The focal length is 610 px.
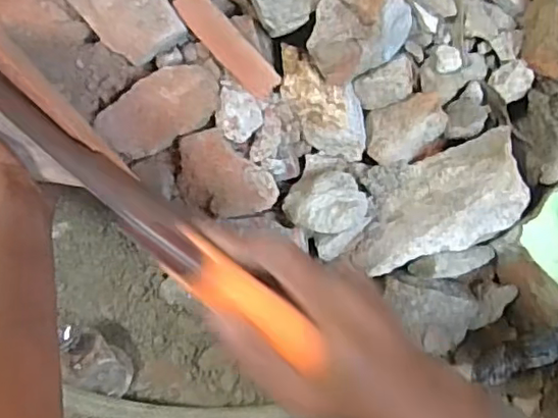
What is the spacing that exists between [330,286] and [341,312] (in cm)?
1.6

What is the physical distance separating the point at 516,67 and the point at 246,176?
300 millimetres

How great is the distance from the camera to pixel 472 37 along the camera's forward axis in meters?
0.620

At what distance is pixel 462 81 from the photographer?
63.1cm

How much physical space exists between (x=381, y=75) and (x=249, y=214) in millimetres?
195

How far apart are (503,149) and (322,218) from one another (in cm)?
19.3

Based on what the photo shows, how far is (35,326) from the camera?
32.9 cm

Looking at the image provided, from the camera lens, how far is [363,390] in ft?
1.169

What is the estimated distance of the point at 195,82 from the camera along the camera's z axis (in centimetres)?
59.6

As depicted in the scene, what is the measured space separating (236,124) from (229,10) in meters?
0.129

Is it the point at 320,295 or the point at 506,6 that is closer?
the point at 320,295

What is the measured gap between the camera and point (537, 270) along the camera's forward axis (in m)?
0.606

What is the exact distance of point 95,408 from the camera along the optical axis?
0.613 metres

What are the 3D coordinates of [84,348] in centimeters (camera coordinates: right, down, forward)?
(-18.4, 13.0, 60.6)

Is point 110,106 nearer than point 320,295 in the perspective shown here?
No

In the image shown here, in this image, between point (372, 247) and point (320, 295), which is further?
point (372, 247)

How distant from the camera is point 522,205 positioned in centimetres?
59.2

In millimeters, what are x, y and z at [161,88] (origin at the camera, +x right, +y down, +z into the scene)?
(-114, -120, 597)

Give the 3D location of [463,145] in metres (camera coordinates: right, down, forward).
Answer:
(0.196, -0.069, 0.639)

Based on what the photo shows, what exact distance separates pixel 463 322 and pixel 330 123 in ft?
0.814

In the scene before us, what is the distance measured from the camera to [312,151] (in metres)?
0.648
